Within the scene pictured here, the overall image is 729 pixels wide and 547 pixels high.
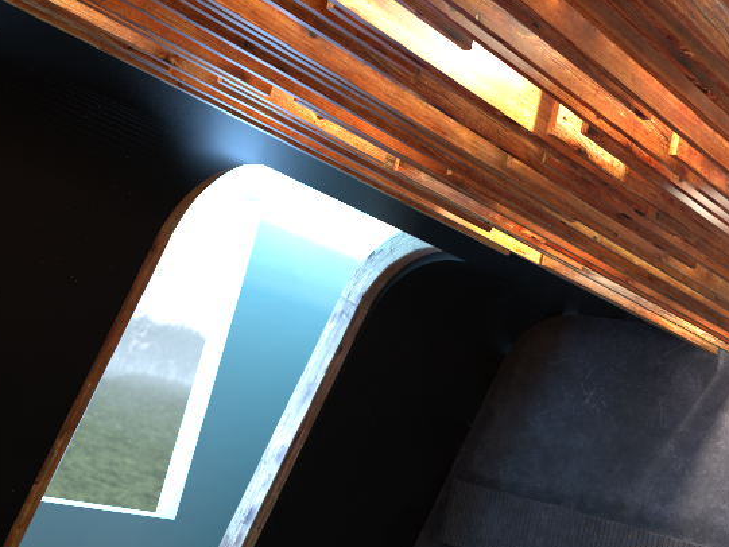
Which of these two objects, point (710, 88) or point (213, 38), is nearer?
point (710, 88)

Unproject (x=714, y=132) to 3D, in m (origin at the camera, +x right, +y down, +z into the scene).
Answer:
(1.03, -0.41, 3.39)

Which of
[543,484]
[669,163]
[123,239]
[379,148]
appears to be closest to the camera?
[669,163]

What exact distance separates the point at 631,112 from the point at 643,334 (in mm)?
4780

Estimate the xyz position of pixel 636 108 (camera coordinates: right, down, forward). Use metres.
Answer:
(0.74, -0.45, 3.17)

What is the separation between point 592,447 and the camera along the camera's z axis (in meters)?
8.03

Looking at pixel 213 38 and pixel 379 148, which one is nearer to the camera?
pixel 213 38

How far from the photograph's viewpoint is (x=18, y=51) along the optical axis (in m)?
4.90

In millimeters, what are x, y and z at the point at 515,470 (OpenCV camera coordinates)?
(1065, 1380, 8367)

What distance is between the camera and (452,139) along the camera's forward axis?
403cm

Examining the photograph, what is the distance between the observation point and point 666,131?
3600 mm

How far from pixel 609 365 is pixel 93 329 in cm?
362

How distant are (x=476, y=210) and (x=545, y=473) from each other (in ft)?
11.8

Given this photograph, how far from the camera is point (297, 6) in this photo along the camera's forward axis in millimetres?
3152

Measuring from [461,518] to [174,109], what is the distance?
4.41 metres

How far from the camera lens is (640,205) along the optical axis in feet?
13.8

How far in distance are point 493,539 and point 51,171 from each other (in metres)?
4.23

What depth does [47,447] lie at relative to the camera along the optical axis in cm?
631

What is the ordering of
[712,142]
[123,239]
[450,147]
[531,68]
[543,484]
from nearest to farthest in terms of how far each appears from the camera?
[531,68]
[712,142]
[450,147]
[123,239]
[543,484]

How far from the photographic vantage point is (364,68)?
3674mm

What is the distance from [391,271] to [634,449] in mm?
2031

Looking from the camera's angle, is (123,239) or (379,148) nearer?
(379,148)

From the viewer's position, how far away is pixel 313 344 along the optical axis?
8930 mm
